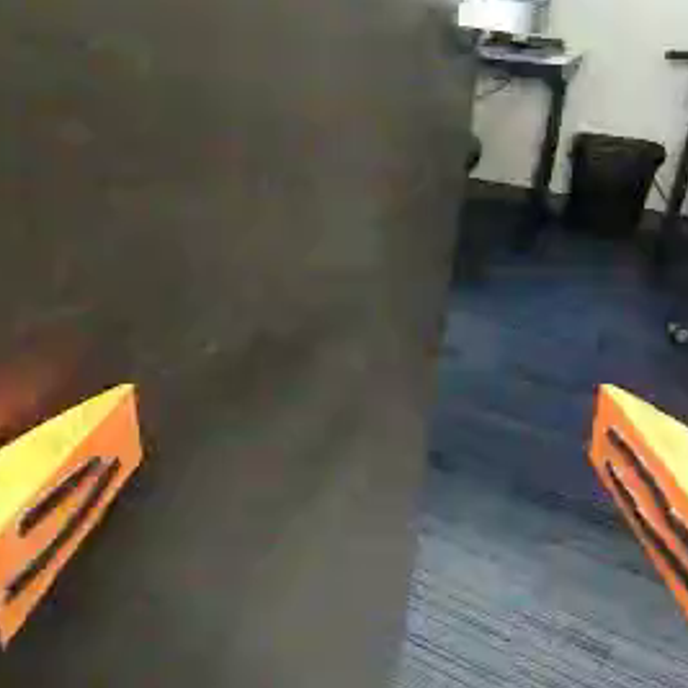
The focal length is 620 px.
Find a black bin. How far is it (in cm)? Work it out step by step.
Pixel: (614, 168)
Endpoints: (569, 180), (648, 190)
Span in pixels = √((648 − 569)² + (190 − 180)²) = 80 px
Real span ≈ 33.4 cm
Distance = focal length × real span ÷ span in pixels = 620 × 33.4 ÷ 80 = 258.9 cm
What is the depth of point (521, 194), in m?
3.13
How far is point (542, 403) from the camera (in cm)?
163.6
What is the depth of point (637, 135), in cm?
277.8
